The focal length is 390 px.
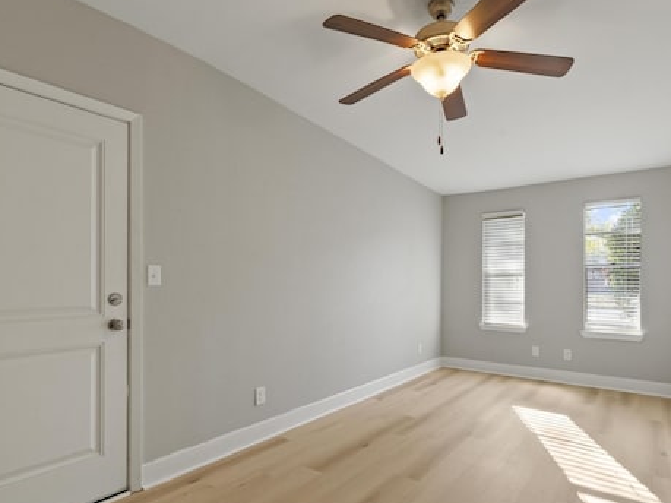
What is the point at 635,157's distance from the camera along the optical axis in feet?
12.6

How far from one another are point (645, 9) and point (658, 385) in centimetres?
387

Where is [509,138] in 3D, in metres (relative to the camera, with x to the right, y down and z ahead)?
(1.62, -1.04, 3.56)

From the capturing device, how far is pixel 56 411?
2106 mm

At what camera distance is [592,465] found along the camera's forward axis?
235 cm

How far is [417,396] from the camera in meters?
4.01

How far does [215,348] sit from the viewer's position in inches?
108

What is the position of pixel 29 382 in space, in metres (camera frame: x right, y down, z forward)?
(-1.45, 0.64, 2.04)

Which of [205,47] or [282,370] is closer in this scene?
[205,47]

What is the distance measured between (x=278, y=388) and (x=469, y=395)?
84.3 inches

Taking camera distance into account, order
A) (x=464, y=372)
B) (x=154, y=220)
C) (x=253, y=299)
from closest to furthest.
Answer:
(x=154, y=220) < (x=253, y=299) < (x=464, y=372)

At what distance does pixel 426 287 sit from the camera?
5227mm

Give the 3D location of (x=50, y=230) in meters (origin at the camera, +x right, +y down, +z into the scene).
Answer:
(-1.39, -0.09, 2.14)

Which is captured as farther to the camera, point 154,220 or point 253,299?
point 253,299

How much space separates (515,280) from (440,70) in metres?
3.82

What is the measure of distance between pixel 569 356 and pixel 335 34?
172 inches

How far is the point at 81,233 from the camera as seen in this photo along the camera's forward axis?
7.34ft

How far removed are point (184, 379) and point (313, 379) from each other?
3.94 ft

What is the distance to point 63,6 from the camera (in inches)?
88.1

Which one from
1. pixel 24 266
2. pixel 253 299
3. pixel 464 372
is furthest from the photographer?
pixel 464 372

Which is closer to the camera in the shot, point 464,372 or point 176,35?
point 176,35

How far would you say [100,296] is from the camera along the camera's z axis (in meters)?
2.28

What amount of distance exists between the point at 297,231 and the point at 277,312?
2.28 feet
